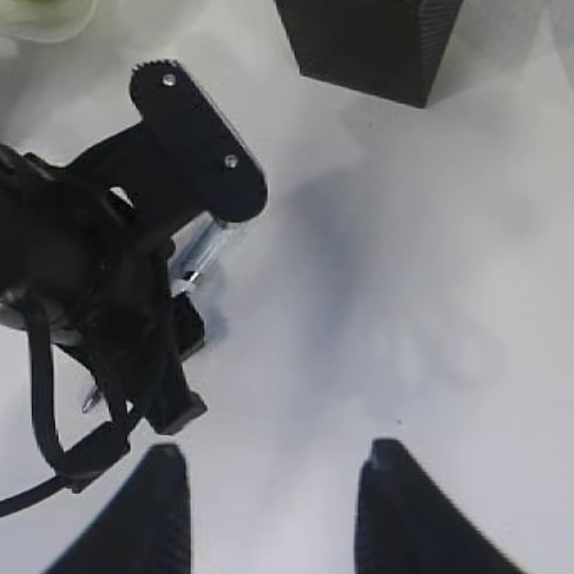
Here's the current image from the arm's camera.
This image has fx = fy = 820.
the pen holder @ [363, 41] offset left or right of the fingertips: 5.0cm to the right
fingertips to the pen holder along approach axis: 29.5cm
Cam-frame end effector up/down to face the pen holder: up
